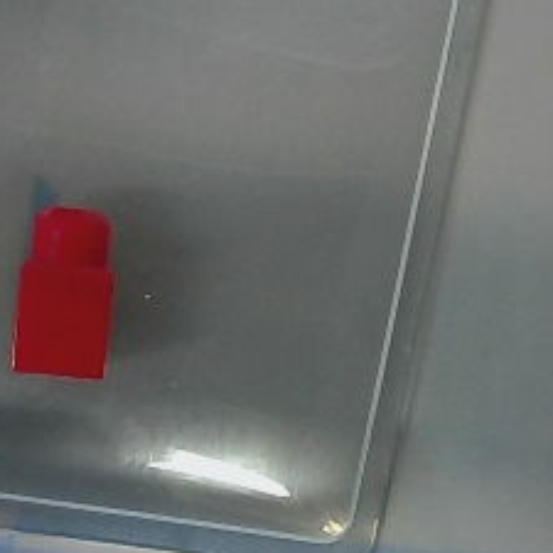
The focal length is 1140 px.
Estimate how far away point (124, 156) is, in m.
0.42
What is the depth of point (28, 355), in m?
0.38
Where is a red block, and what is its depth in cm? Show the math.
Pixel: (67, 283)
Endpoints: (57, 375), (72, 206)
Apparent span = √((72 − 57)² + (375 − 206)²) = 170 px
Actual span ≈ 5.8 cm
Distance = focal length × actual span / apparent span = 1140 × 5.8 / 170 = 38.9 cm
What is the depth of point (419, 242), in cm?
44.1
